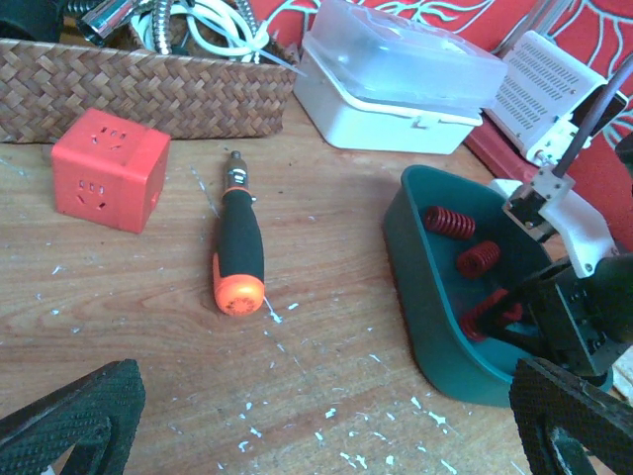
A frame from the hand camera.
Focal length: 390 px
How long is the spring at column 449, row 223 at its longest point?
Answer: around 0.061 m
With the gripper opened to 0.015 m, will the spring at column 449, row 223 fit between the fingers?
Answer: nope
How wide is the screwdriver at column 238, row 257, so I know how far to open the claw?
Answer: around 0.031 m
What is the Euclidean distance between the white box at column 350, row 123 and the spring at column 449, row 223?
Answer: around 0.167 m
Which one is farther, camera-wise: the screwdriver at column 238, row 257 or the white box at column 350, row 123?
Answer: the white box
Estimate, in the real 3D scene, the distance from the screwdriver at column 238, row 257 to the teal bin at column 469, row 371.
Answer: around 0.180 m
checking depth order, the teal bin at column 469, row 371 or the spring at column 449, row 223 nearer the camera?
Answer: the teal bin
